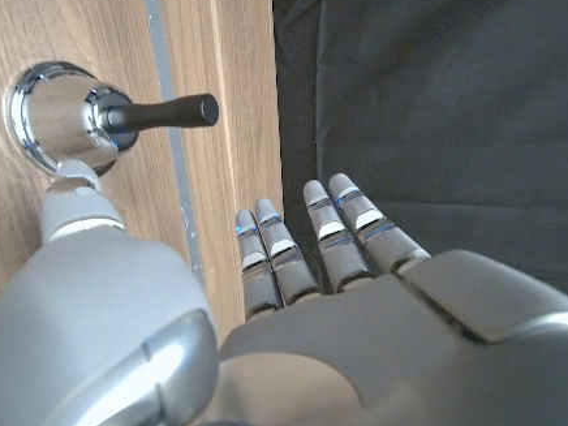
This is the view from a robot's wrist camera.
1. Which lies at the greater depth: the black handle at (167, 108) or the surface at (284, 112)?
The surface at (284, 112)
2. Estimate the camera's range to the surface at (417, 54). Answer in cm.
42.6 cm
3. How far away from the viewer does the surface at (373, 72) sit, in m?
0.455 m
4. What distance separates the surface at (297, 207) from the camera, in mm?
569 mm
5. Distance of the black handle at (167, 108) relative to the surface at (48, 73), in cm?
9.7 cm
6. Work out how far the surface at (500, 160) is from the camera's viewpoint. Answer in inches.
16.6 in
